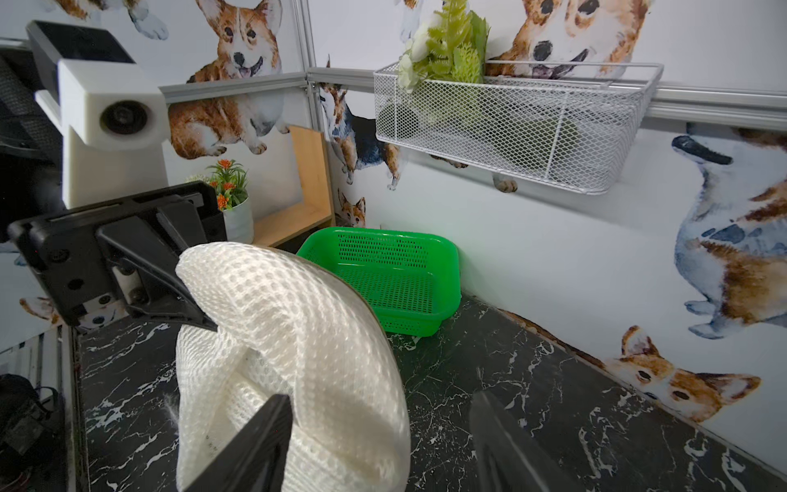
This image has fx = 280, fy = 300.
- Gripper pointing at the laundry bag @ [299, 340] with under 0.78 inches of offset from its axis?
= no
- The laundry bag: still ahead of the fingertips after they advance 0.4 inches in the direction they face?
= yes
